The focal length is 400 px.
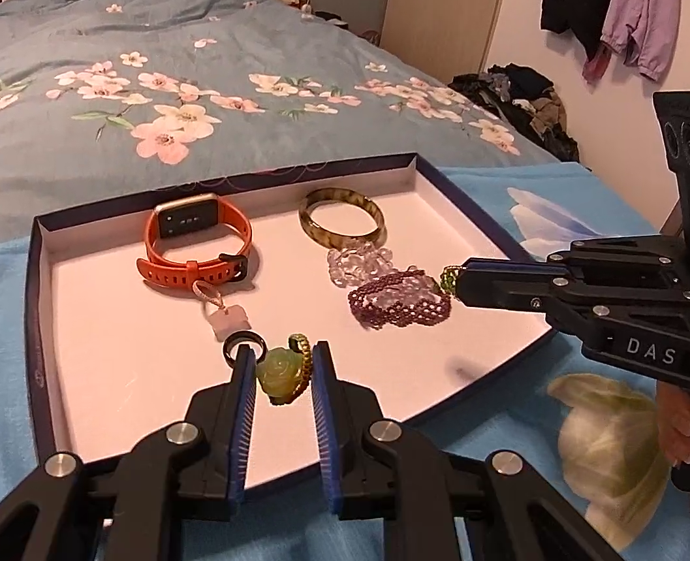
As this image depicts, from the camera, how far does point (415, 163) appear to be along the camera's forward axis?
33.2 cm

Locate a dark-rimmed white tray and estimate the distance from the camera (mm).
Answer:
[39,289], 167 mm

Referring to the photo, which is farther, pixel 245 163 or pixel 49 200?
pixel 245 163

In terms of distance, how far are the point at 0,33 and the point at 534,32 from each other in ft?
7.162

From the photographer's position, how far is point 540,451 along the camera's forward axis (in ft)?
0.629

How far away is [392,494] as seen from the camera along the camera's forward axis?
0.070 metres

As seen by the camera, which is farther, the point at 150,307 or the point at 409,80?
the point at 409,80

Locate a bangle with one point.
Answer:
(342,223)

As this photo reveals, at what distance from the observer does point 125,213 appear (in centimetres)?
22.0

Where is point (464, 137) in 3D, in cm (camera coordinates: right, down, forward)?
(22.7, -25.6, 68.7)

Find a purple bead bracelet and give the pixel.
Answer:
(397, 299)

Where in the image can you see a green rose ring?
(279, 376)

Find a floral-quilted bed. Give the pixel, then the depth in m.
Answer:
(157, 108), 0.462 m

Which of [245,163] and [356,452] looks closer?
[356,452]

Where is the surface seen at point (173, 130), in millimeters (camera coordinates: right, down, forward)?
(-207, -184, 437)

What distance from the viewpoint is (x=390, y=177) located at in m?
0.325

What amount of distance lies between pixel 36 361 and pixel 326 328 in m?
0.150

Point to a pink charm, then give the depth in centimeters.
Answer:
[227,320], 20.0 centimeters

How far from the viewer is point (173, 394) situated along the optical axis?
0.172 m

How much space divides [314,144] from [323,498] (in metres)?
0.440

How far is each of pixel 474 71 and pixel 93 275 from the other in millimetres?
2128

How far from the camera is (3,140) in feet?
1.118

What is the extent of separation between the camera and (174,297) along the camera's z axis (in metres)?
0.209
